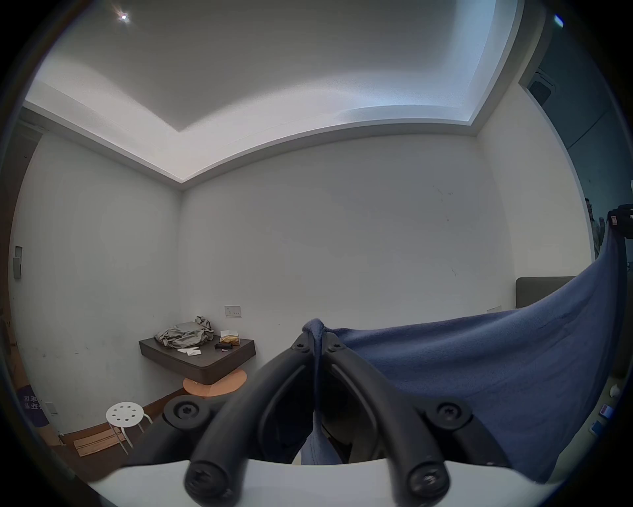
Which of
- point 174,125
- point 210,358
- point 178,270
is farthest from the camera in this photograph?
point 178,270

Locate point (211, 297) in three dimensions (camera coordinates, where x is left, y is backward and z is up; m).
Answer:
(0.988, -1.558, -0.403)

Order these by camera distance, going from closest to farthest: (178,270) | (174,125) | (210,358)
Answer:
(210,358) < (174,125) < (178,270)

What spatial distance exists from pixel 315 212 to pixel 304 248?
28.2cm

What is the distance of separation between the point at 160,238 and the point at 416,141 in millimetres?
2634

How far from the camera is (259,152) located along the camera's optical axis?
145.6 cm

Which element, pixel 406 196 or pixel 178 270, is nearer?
pixel 406 196

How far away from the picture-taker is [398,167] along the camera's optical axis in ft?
4.29

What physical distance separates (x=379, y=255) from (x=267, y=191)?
1063mm

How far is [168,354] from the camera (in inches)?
36.95

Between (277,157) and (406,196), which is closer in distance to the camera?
(406,196)

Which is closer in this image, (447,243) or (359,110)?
(447,243)

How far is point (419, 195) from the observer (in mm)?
1253

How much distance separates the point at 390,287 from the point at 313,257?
0.59 meters

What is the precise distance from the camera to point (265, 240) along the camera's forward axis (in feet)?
4.84

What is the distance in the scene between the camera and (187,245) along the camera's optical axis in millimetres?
1690

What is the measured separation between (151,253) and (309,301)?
1.61 meters

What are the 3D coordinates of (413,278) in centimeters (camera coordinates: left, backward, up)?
(-68.4, -121.1, -17.3)

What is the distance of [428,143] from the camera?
1269mm

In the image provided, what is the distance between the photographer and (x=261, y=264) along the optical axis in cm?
146.6

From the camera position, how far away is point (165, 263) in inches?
60.33

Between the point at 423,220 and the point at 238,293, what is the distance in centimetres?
159.6

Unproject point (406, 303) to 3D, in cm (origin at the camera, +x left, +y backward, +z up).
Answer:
(-63.4, -120.3, -34.6)
